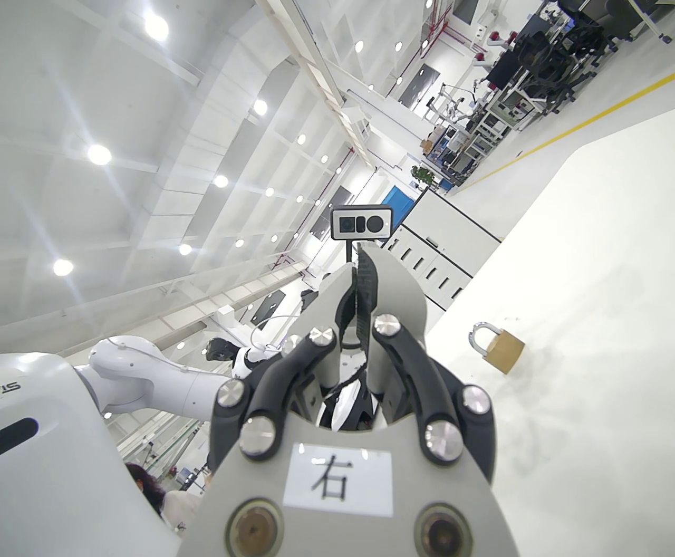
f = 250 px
How far into the scene is the spot at pixel (171, 308), counting from the camera (feet)? Format: JSON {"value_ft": 17.8}
Find which of the spot at pixel (186, 138) and the spot at pixel (137, 442) lies farther from the camera. Format: JSON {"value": "spot at pixel (137, 442)"}
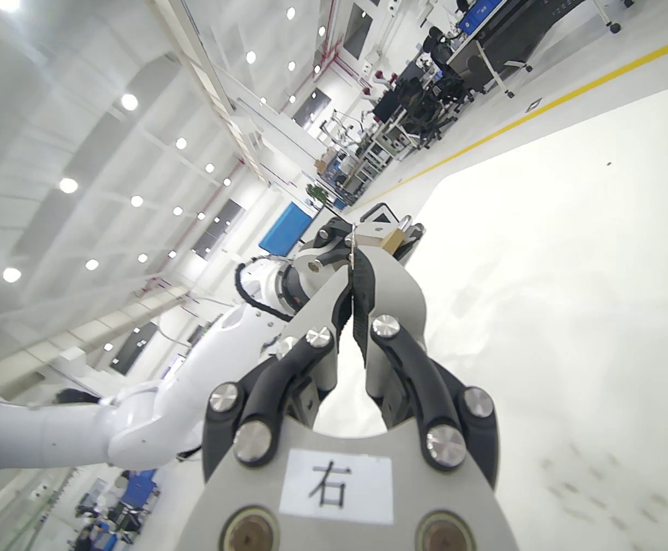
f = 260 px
How far into the scene is the spot at pixel (206, 235), counting from the camera (feet)? Format: JSON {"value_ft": 22.3}
Find which of the spot at pixel (192, 256) and the spot at pixel (519, 373) lies farther from the camera. Format: JSON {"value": "spot at pixel (192, 256)"}
